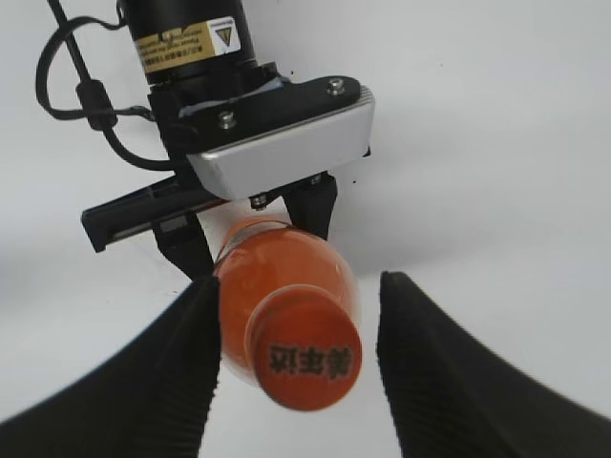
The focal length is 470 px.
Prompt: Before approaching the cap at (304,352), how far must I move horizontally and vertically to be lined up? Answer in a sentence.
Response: Correction is 0.0 cm right and 0.7 cm down.

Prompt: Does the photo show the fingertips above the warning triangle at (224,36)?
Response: No.

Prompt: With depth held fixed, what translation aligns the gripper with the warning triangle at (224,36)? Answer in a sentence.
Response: I'd say 3.3 cm left and 5.8 cm up.

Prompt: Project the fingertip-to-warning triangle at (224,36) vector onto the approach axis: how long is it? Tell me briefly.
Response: The warning triangle at (224,36): 12.9 cm.

